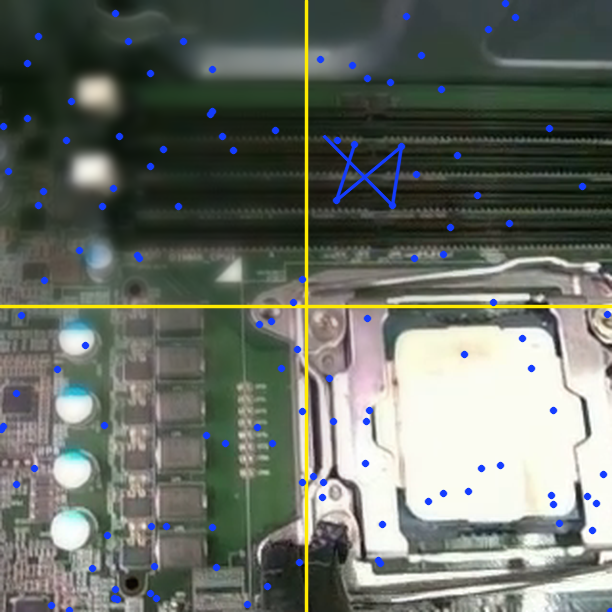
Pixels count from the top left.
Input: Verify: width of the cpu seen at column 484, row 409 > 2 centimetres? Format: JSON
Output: {"value": true}
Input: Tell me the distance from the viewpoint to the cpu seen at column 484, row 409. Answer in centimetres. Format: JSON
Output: {"value_cm": 17.5}
